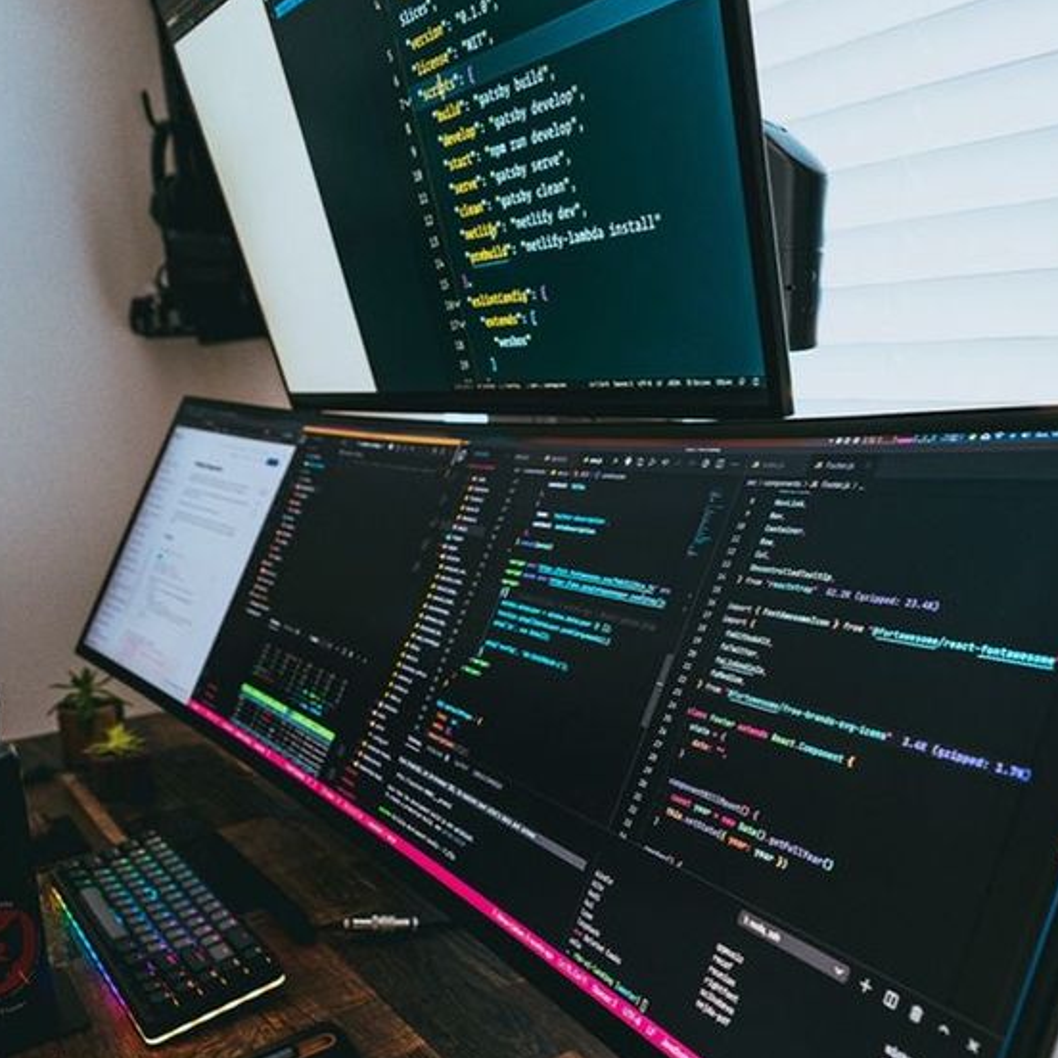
<question>I'd like the distance from the camera to the mechanical keyboard near (161, 936). Report lengths in m. Roughly is fine. Just the number.</question>
<answer>0.94</answer>
